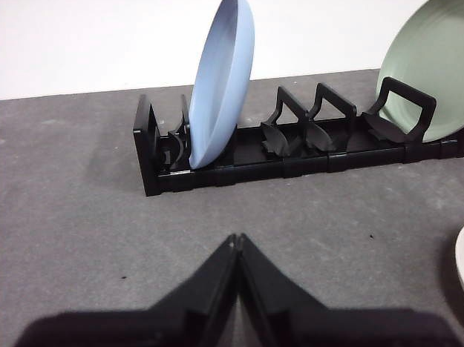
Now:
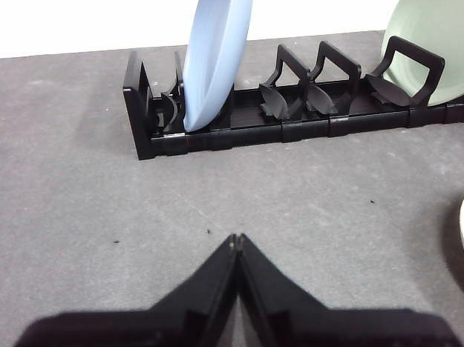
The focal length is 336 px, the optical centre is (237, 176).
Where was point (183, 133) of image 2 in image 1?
[189, 170]
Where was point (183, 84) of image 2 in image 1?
[188, 125]
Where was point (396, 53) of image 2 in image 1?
[390, 92]
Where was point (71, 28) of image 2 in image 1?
[84, 71]
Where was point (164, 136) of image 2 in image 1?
[170, 173]
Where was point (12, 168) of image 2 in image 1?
[25, 205]
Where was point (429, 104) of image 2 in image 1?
[424, 140]
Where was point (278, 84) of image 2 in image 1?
[278, 122]
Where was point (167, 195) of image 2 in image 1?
[173, 230]
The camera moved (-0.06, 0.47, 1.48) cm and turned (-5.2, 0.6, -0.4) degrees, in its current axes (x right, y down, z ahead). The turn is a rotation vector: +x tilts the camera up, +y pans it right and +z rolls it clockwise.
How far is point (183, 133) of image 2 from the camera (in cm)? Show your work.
Match in image 1: (189, 170)
Lens distortion: small
Corrected for the turn = (189, 170) rotated by (5.2, -0.6, 0.4) degrees = (185, 139)
Parallax in y = 139 - 133 = 6 px, too small to triangulate
Depth: about 35.9 cm
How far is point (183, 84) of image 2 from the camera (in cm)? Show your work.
Match in image 1: (188, 125)
Lens distortion: small
Corrected for the turn = (188, 125) rotated by (5.2, -0.6, 0.4) degrees = (184, 93)
Parallax in y = 93 - 84 = 9 px, too small to triangulate
Depth: about 40.8 cm
